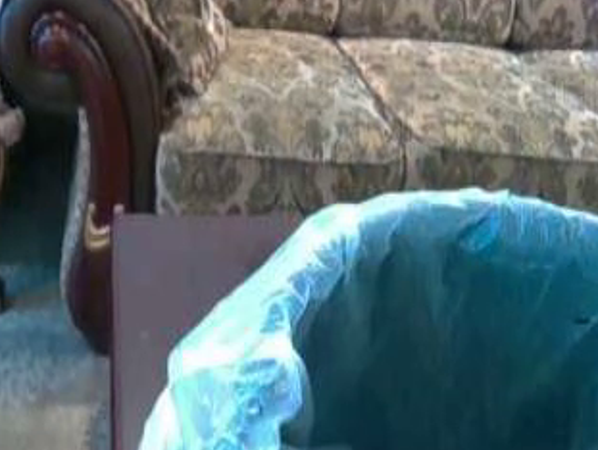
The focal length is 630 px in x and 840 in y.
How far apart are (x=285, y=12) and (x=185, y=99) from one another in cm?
55.9

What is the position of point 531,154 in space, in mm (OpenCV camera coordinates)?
(488, -108, 1460)

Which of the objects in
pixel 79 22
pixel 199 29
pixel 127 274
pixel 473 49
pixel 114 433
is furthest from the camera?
pixel 473 49

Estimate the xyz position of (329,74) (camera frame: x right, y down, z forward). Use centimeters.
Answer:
(6.6, -27.3, 158.7)

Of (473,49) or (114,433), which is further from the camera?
(473,49)

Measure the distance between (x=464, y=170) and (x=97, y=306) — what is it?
0.832 metres

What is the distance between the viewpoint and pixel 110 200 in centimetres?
128.5

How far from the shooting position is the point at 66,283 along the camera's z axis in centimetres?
136.8

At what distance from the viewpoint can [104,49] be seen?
3.950 feet

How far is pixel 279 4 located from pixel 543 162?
0.766 m

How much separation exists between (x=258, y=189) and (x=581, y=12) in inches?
48.34

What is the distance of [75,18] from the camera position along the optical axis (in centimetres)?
117.2

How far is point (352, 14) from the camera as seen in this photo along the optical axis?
6.204ft

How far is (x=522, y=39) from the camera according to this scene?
6.735ft

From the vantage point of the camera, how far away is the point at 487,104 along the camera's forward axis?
5.097 ft

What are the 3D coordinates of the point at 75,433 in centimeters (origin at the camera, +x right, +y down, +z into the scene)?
(-47.3, 33.2, 125.3)

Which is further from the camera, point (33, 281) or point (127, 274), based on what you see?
point (33, 281)

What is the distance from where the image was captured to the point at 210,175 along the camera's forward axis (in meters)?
1.299

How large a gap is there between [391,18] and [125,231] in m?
1.262

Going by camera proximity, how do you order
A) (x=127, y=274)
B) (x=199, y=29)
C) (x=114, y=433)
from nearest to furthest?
(x=114, y=433) < (x=127, y=274) < (x=199, y=29)

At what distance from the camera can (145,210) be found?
1.339m

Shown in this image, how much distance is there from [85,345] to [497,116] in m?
1.029
